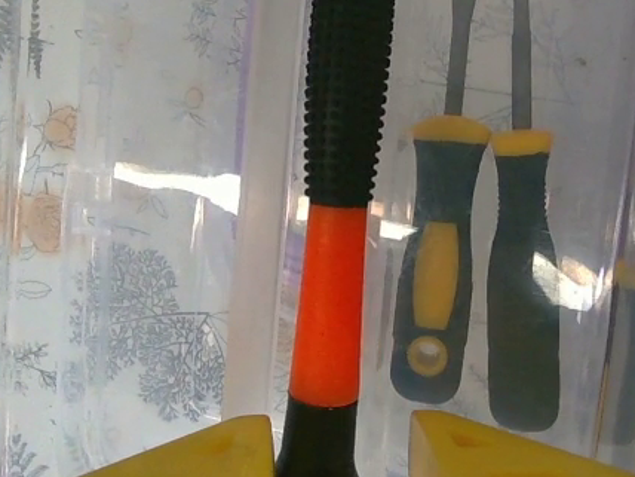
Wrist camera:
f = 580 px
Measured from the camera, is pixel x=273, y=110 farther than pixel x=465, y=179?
Yes.

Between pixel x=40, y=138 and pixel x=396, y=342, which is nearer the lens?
Pixel x=396, y=342.

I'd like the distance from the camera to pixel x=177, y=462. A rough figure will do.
About 0.07 m.

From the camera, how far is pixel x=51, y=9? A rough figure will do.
About 0.23 m.

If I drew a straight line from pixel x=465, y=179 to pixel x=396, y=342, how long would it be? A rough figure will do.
About 0.04 m.

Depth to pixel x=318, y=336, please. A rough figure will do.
About 0.09 m.

